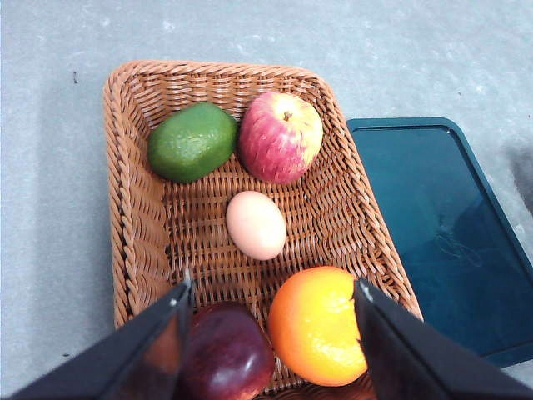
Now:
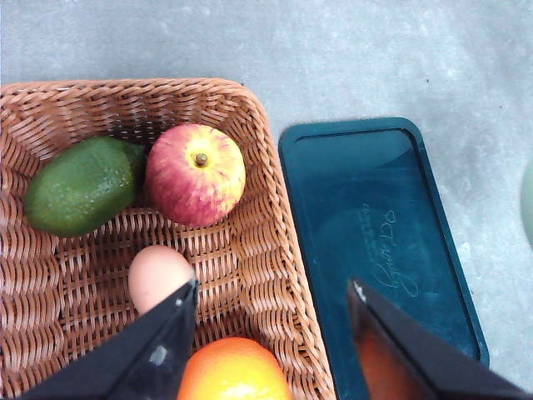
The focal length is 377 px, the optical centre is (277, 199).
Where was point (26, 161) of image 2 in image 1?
[143, 125]
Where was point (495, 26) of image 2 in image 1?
[511, 56]
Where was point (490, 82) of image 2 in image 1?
[516, 97]
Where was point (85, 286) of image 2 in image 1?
[186, 228]
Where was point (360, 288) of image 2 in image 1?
on the gripper
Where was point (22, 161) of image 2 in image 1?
[141, 124]
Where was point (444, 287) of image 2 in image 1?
[506, 261]
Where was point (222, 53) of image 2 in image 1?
hidden
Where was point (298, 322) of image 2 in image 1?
[380, 254]
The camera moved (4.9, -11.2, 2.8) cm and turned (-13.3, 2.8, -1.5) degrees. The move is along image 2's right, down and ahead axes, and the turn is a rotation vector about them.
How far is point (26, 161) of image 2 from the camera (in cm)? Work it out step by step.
In image 1: (143, 125)
Lens distortion: small
Without the rotation = (143, 125) rotated by (13.3, -2.8, 1.5) degrees = (114, 21)
Parallax in y = 21 - 161 = -140 px
Pixels from centre = 21 - 199 = -178 px
Depth = (focal length * move down - pixels from centre * move ahead) / parallax = (377 * (-11.2) - (-178) * 2.8) / (-140) = (-4222.4 - (-498.4)) / (-140) = -3724 / (-140) = 26.6 cm
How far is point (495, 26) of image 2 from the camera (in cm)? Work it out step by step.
In image 1: (511, 56)
Lens distortion: small
Without the rotation = (511, 56) rotated by (13.3, -2.8, 1.5) degrees = (518, -42)
Parallax in y = -42 - 26 = -68 px
Pixels from centre = -42 - 199 = -241 px
Depth = (focal length * move down - pixels from centre * move ahead) / parallax = (377 * (-11.2) - (-241) * 2.8) / (-68) = (-4222.4 - (-674.8)) / (-68) = -3547.6 / (-68) = 52.2 cm
